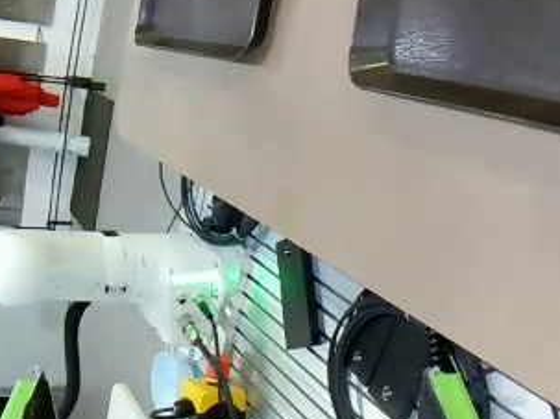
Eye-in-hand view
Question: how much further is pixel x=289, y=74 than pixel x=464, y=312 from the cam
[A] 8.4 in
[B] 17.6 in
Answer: A

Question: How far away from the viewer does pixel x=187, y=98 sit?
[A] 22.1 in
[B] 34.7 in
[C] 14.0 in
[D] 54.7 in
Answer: B

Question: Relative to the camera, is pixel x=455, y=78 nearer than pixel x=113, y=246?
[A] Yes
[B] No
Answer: A

